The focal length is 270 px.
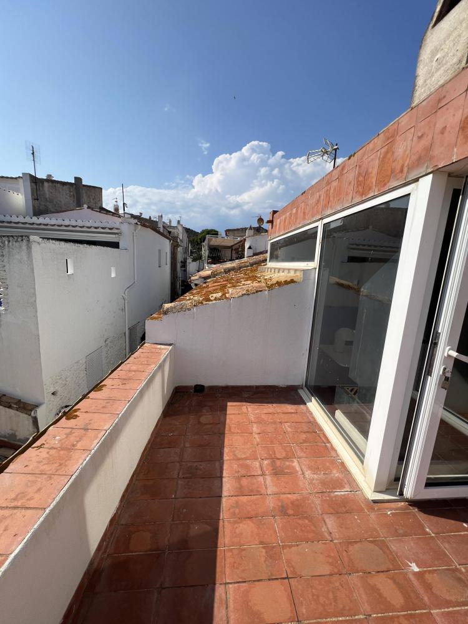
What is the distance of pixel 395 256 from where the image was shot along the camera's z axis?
2.34 m

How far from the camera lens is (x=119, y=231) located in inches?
402

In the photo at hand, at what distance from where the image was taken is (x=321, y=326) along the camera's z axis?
3.99 m

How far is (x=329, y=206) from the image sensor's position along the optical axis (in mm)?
3438

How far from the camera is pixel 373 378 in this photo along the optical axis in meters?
2.67

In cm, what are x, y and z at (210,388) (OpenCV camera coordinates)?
(-38, 123, 432)

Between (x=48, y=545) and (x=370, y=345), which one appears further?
(x=370, y=345)

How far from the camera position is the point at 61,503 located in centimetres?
136

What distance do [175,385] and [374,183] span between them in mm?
3699

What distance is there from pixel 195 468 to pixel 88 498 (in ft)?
3.89

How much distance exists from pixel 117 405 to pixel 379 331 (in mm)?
2484

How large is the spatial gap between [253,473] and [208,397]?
1583 millimetres

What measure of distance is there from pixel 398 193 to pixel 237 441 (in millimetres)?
2917

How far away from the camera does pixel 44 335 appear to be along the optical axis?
242 inches

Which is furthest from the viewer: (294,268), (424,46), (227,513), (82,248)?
(82,248)

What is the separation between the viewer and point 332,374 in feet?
12.6

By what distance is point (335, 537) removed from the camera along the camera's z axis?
2.04 meters

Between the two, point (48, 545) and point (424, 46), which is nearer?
point (48, 545)

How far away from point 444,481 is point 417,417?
785 mm

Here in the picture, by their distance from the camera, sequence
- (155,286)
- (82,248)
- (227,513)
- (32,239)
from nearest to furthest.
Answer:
1. (227,513)
2. (32,239)
3. (82,248)
4. (155,286)

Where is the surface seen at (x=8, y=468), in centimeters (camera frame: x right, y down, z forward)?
(-129, 89, 153)

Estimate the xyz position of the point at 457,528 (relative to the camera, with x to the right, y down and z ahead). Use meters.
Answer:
(1.79, 1.73, 2.15)
